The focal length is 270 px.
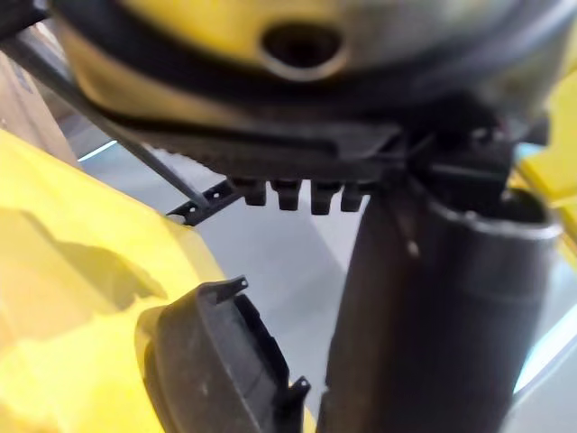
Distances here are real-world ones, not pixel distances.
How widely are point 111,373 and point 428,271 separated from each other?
16.9 centimetres

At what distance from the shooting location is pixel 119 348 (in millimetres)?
161

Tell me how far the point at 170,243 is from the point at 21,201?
235 mm

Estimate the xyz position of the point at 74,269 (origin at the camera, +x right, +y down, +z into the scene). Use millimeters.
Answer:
(-139, 22, 167)

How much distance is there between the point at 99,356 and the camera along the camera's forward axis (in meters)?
0.144

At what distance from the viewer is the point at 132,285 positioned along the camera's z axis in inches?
8.63

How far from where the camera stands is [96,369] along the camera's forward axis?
0.448ft

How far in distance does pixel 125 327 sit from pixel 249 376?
118 millimetres

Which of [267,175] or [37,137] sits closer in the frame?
[267,175]

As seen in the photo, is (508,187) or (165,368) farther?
(165,368)

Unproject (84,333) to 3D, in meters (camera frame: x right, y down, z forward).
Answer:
(-0.114, 0.053, 0.144)

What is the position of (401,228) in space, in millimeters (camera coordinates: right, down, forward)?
(19, -1, 51)

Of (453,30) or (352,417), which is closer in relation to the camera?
(453,30)

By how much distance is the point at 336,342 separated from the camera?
0.073 meters

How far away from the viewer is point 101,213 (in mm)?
243

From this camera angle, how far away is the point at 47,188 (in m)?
0.188

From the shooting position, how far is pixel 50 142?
52.1 centimetres

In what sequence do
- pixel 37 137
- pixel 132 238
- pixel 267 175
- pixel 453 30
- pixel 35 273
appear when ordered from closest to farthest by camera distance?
pixel 453 30, pixel 267 175, pixel 35 273, pixel 132 238, pixel 37 137

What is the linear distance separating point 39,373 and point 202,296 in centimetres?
9.8

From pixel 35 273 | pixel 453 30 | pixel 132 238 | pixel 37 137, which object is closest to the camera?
pixel 453 30

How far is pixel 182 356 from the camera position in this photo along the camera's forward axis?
16.8 centimetres

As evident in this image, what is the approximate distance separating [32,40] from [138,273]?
0.174 meters

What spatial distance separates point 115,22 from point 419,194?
0.058 metres
